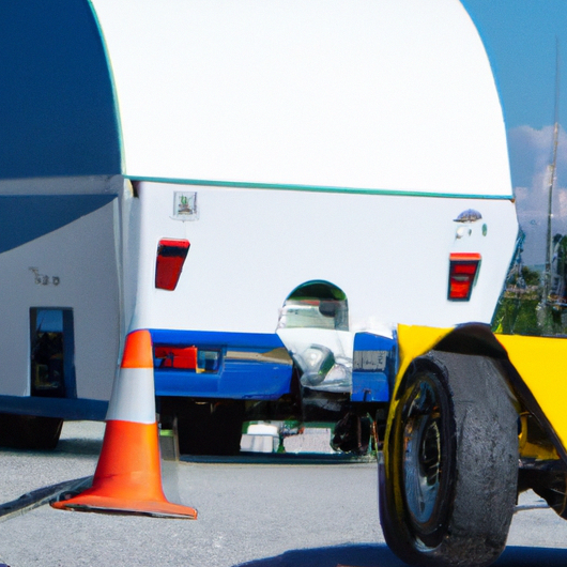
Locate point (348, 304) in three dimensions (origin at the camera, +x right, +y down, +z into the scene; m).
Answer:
(0.45, 0.14, 10.02)

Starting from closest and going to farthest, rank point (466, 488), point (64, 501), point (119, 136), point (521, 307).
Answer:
point (466, 488), point (64, 501), point (119, 136), point (521, 307)

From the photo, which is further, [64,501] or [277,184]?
[277,184]

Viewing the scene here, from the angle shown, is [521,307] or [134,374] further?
[521,307]

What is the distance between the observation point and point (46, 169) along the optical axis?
10329 mm

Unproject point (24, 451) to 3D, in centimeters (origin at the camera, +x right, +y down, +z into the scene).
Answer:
(-207, 135, 1178)

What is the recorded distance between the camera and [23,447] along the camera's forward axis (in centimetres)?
1207

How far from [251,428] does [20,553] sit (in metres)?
5.11

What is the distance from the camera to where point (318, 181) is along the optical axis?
32.2ft

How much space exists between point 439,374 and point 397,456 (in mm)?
499

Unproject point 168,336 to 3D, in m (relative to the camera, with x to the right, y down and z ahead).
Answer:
(-0.76, 0.35, 9.63)

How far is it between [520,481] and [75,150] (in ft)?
15.9

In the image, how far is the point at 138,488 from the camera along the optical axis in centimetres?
762

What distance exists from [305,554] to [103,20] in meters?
4.52

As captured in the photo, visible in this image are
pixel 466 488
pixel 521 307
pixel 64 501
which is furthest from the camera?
pixel 521 307

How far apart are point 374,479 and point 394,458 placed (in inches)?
146

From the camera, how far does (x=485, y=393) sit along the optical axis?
19.2ft

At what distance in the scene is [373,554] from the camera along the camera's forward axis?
659 centimetres

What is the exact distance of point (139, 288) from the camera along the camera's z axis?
31.3 ft

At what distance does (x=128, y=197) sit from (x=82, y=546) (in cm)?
337

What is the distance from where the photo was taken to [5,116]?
10835 millimetres

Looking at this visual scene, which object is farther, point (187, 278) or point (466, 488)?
point (187, 278)

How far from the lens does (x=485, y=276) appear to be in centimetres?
1024
